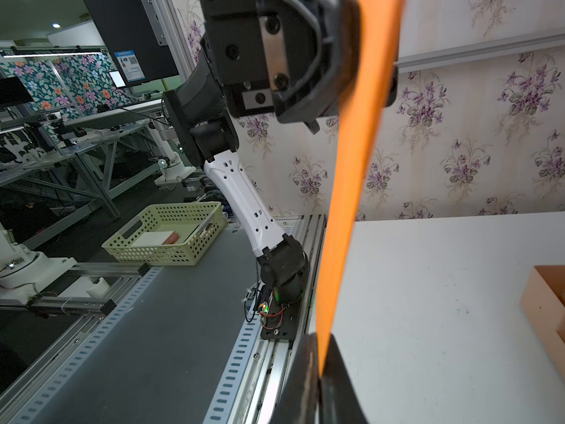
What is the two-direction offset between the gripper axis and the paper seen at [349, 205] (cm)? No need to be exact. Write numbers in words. One centimetre to the right; six centimetres up.
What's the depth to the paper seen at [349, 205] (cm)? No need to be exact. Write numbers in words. Six centimetres.
